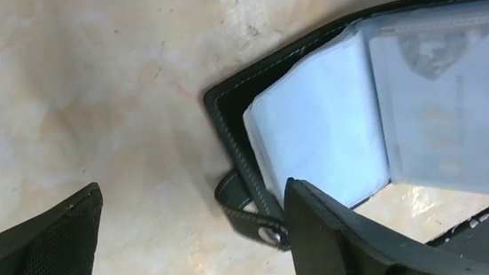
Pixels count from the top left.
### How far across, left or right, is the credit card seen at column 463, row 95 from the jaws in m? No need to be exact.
0.11 m right.

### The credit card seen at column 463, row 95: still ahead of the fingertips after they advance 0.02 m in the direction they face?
Yes.

